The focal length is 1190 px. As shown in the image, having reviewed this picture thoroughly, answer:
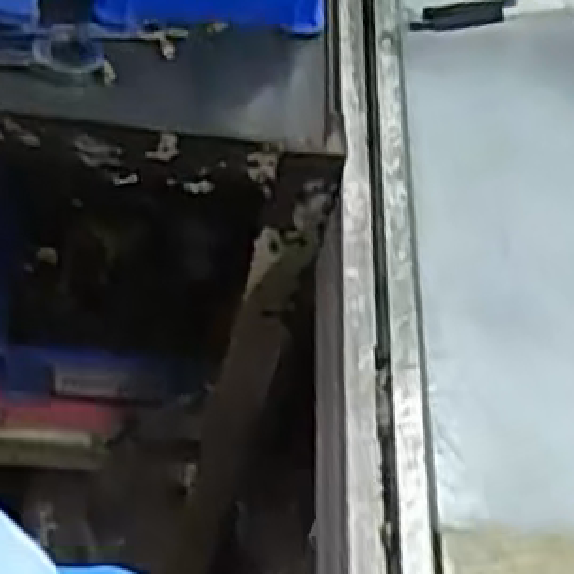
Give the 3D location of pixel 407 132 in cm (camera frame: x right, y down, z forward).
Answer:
(7.2, -9.2, 71.7)

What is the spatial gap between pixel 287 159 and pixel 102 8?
15.2cm

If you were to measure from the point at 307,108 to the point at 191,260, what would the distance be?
0.381 metres

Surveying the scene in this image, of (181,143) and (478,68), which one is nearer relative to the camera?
(181,143)

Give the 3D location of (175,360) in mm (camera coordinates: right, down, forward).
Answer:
(-96, 63, 1036)

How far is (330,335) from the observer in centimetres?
65.8

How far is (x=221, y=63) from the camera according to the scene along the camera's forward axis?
2.356 feet

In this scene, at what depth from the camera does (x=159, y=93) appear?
69.9 centimetres

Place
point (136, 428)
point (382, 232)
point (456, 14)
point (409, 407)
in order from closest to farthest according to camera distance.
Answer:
point (409, 407), point (382, 232), point (456, 14), point (136, 428)

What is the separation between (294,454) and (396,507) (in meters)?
0.662

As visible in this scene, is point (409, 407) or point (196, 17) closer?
point (409, 407)

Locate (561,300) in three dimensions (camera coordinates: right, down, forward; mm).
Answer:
(147, 6, 661)

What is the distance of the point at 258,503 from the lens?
4.169 feet

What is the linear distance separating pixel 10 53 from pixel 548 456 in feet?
1.232

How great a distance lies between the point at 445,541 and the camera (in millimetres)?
575

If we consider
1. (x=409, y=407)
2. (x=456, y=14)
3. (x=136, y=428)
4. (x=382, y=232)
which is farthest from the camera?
(x=136, y=428)

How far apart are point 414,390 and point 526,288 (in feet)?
0.298

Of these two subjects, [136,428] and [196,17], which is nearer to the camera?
[196,17]

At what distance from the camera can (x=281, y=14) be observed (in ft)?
2.389

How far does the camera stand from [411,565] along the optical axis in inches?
22.17

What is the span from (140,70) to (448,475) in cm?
29.7

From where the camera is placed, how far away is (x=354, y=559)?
56.6 cm

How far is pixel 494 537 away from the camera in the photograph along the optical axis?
578 mm
